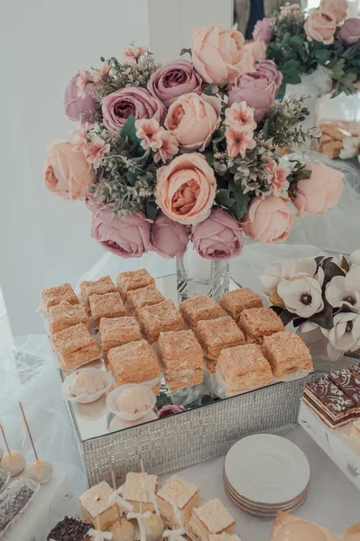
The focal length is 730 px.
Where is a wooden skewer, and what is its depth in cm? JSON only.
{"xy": [28, 431], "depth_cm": 112.1}
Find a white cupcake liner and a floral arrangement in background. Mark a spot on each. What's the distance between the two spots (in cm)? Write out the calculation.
White cupcake liner: pixel (86, 396), depth ≈ 115.3 cm
Floral arrangement in background: pixel (188, 150), depth ≈ 119.2 cm
Difference in the image plane ≈ 42.7 cm
Depth difference = 119.2 − 115.3 = 3.9 cm
Distance = √(difference in the image plane² + depth difference²) = √(42.7² + 3.9²) = 42.9 cm
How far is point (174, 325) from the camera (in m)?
1.290
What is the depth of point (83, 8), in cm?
189.9
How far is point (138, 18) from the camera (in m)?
1.835
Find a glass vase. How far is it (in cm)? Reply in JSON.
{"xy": [201, 275], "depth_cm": 142.6}
